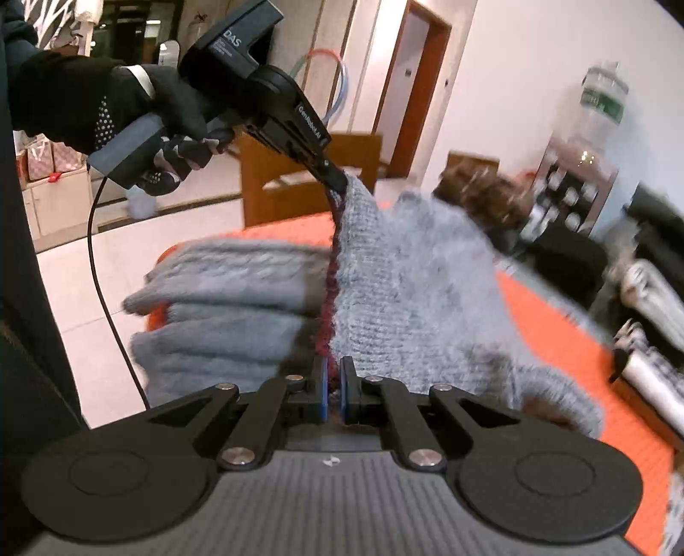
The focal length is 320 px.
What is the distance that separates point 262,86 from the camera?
7.09 inches

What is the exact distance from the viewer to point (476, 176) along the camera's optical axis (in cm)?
60.4

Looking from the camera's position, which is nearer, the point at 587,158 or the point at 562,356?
the point at 562,356

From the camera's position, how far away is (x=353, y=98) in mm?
2495

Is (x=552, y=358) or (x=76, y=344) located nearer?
(x=552, y=358)

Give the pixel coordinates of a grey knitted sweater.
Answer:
(397,291)

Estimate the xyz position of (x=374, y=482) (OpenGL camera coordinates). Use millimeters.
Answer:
(7, -35, -48)

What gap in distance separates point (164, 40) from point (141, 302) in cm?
519.3

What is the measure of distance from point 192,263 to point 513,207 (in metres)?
0.59

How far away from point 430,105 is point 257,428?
3.92 m

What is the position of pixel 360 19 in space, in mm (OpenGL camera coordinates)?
(230, 2412, -2089)

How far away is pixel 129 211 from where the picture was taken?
1.79 m

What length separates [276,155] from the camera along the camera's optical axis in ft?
1.84

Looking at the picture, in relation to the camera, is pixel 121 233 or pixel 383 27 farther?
pixel 383 27

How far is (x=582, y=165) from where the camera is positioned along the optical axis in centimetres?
74.1

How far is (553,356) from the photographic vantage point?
38.5 centimetres

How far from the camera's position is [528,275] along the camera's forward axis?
0.58 m

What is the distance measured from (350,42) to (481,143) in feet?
6.55
